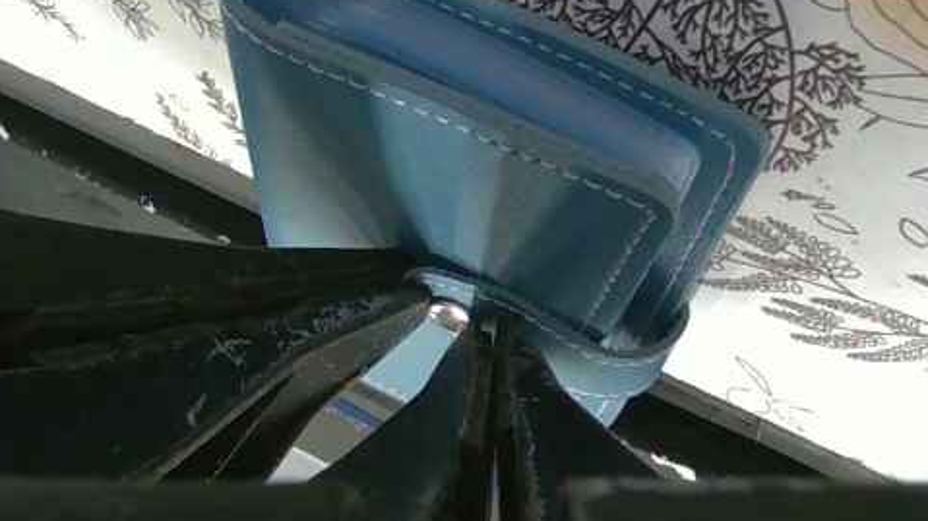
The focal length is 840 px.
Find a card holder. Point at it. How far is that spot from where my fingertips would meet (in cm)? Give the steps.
Where the fingertips would meet: pixel (497, 336), depth ≈ 14.9 cm
Card holder: pixel (467, 140), depth ≈ 11.0 cm
Forward = object depth - fingertip depth = 11.0 - 14.9 = -3.9 cm
Right of the fingertips ≈ -0.4 cm
Down from the fingertips ≈ -3.0 cm
Distance = √(forward² + right² + down²) = √((-3.9)² + (-0.4)² + (-3.0)²) = 4.9 cm
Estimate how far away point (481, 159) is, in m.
0.112
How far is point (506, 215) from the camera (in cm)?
12.0
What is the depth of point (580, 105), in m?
0.112
